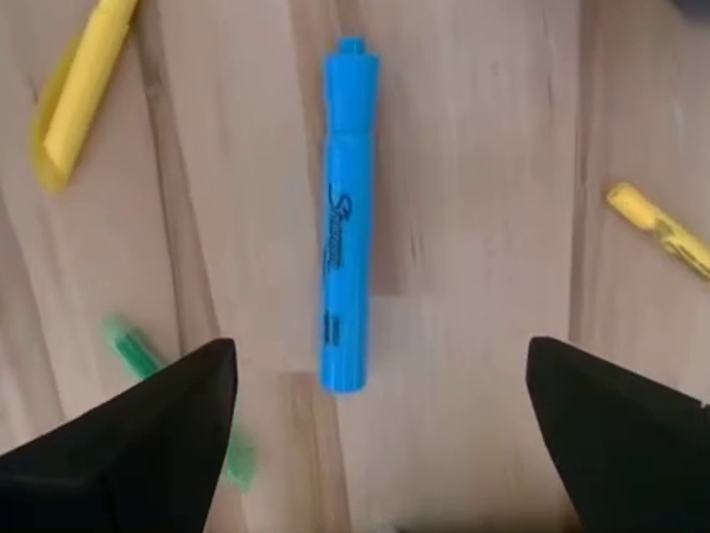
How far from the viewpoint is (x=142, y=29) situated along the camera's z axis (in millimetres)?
178

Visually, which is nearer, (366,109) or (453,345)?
(366,109)

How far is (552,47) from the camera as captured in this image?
0.180 meters

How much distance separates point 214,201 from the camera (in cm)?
19.6

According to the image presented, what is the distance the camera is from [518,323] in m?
0.210

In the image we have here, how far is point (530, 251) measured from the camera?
201 mm

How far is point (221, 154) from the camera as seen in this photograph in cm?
19.1

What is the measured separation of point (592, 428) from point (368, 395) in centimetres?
14.0

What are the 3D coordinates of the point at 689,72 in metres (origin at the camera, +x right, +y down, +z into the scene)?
(0.111, -0.065, 0.183)

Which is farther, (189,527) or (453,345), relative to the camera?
(453,345)

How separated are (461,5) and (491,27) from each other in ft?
0.040

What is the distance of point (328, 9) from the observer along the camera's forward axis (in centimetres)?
17.7

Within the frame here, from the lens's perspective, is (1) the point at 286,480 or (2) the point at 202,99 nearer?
(2) the point at 202,99

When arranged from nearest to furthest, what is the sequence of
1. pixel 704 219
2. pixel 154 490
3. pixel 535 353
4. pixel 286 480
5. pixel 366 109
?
pixel 154 490 < pixel 535 353 < pixel 366 109 < pixel 704 219 < pixel 286 480

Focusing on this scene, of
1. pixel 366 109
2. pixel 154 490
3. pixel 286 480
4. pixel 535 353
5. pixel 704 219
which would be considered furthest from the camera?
pixel 286 480

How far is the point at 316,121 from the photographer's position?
187 mm

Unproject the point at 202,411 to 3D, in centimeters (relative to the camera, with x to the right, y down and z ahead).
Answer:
(-2.4, 2.3, 8.4)

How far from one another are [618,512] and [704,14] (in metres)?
0.169

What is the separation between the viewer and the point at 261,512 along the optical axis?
0.237m

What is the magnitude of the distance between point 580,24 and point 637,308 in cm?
10.5

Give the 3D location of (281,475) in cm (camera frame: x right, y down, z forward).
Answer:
(-3.2, 9.0, 23.1)

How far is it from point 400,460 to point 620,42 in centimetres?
17.7

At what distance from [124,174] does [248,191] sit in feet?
0.149
